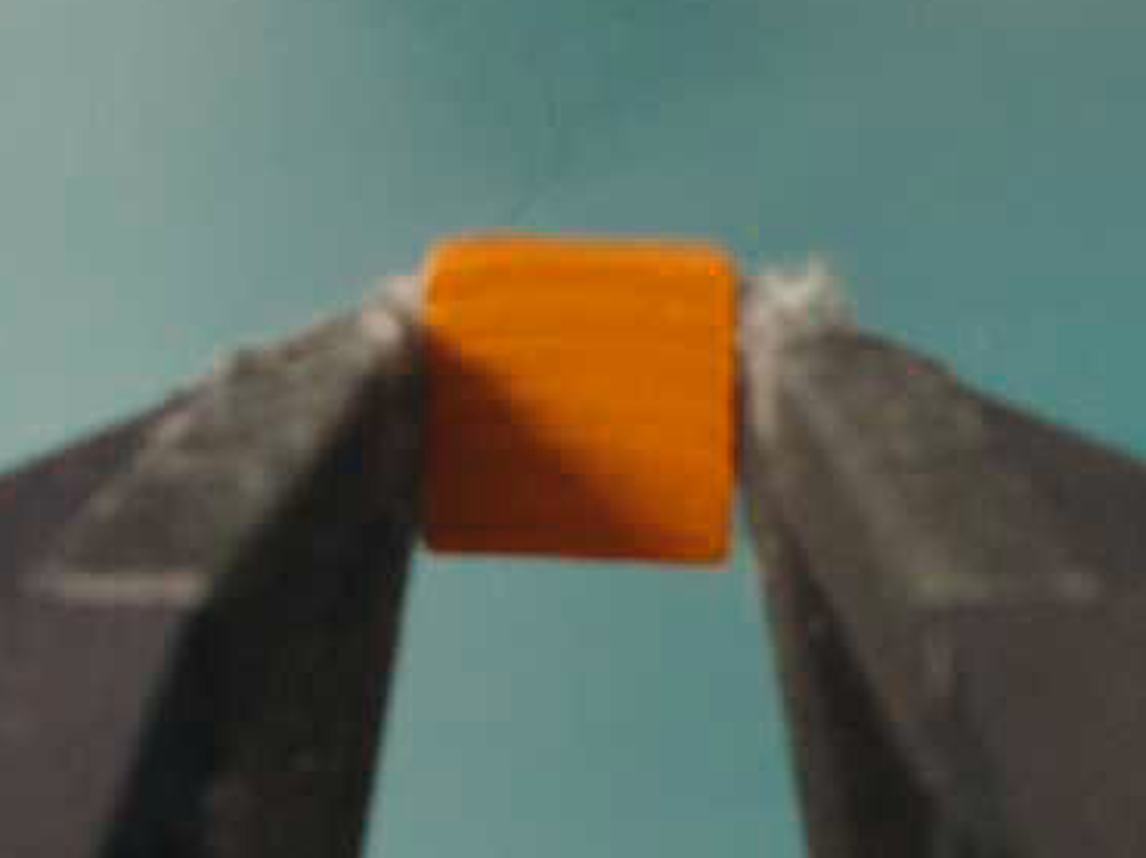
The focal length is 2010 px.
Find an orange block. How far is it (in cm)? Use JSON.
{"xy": [580, 357], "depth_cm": 14.6}
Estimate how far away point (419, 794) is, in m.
0.275
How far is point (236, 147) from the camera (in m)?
0.325
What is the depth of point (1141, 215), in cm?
30.7
